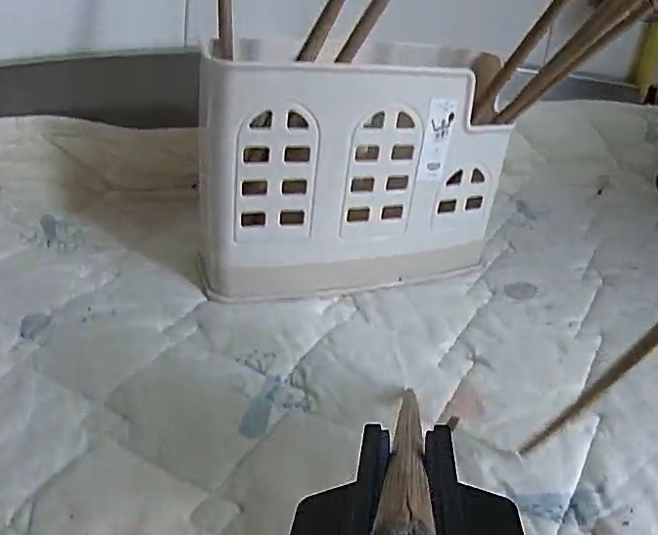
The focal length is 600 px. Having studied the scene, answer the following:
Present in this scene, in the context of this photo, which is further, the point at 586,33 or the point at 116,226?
the point at 116,226

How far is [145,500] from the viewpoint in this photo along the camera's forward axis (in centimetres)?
23.1

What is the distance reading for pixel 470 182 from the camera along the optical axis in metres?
0.376

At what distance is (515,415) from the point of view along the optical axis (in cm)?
29.1

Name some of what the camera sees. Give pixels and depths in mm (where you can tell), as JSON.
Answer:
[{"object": "white utensil holder", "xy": [352, 181], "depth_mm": 341}, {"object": "quilted mat", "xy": [14, 343], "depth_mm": 305}, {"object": "wooden chopstick", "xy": [405, 490]}]

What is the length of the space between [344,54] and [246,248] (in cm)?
12.2

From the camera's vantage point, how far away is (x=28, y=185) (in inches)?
16.87

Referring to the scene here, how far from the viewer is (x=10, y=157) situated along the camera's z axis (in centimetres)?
41.7

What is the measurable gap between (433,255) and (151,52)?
267mm

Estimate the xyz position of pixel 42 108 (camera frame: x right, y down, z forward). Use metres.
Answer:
(-0.224, -0.122, 0.419)

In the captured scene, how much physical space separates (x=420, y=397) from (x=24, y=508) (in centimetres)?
19.9

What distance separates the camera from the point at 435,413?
29.0cm

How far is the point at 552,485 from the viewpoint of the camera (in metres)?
0.252

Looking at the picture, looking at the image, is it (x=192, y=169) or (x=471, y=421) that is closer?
(x=471, y=421)

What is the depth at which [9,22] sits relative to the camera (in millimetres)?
400

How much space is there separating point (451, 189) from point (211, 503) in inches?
9.32

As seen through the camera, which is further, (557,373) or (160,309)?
(160,309)

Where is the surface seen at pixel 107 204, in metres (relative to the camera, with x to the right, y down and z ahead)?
(-0.175, -0.050, 0.451)
